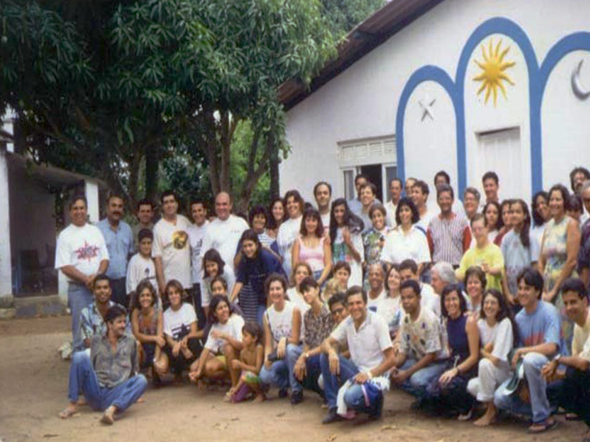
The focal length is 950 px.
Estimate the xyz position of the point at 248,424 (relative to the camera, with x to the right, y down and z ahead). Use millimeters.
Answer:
(-382, 1696, 7921)

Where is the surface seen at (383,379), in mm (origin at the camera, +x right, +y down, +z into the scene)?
(715, 1292, 7690)

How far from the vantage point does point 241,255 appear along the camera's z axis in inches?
382

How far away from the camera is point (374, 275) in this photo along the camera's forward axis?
885 centimetres

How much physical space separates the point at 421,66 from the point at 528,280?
623 centimetres

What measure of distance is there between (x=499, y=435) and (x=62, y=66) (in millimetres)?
6802

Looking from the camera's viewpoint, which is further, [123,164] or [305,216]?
[123,164]

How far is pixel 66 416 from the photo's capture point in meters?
8.52

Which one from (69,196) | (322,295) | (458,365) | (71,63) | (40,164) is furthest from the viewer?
(69,196)

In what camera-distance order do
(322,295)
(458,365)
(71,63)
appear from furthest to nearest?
(71,63), (322,295), (458,365)

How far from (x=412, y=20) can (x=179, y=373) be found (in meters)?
5.94

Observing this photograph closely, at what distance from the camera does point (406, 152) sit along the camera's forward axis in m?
13.2

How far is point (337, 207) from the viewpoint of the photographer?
374 inches

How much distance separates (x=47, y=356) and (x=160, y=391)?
3367mm

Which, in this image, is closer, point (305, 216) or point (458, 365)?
point (458, 365)

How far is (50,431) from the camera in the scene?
26.4 feet

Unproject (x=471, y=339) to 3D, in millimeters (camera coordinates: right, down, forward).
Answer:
(1397, 941, 7462)

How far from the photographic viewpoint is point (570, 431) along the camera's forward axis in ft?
22.4

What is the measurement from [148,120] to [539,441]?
7194 millimetres

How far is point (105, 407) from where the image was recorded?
862 centimetres

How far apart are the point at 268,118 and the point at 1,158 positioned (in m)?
7.22

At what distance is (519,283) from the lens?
721cm

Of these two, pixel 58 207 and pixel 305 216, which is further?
pixel 58 207
